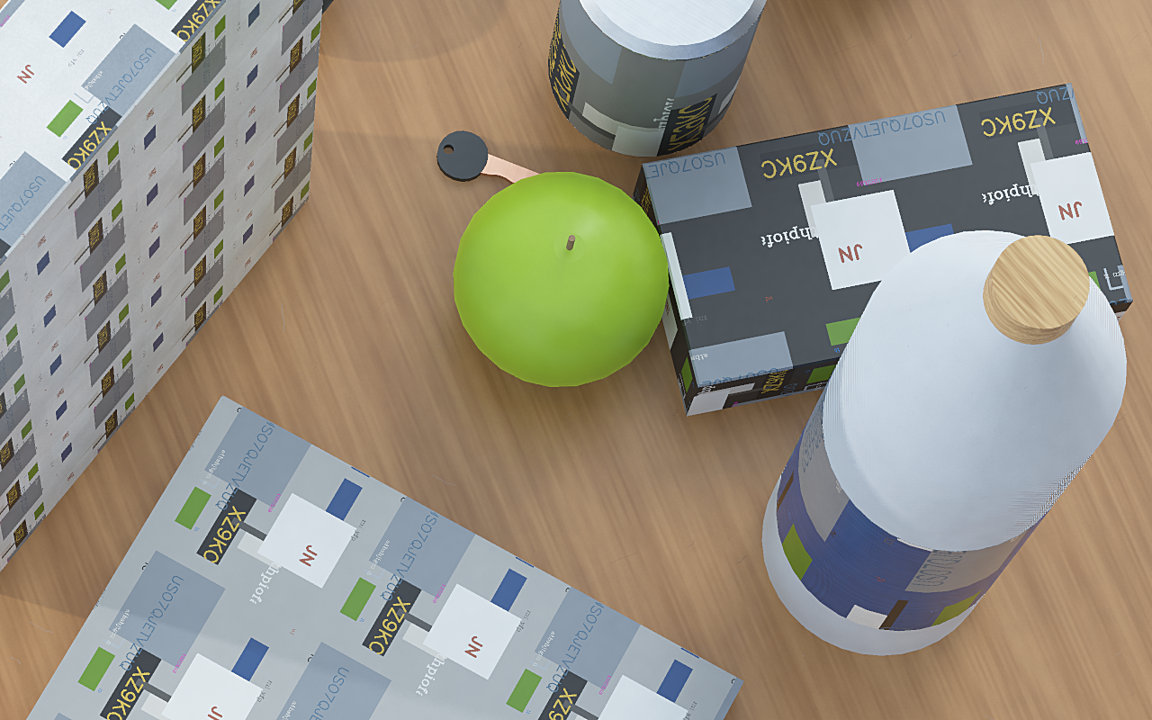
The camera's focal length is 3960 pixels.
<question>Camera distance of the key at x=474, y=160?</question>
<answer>I'd say 1.53 m.</answer>
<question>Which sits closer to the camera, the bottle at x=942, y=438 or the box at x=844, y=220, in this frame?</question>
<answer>Closer: the bottle</answer>
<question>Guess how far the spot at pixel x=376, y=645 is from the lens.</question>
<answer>Roughly 1.44 m.</answer>
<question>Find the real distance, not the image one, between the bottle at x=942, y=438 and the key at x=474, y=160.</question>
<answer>The distance is about 0.33 m.</answer>
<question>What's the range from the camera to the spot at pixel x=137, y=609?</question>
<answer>About 1.44 m.</answer>
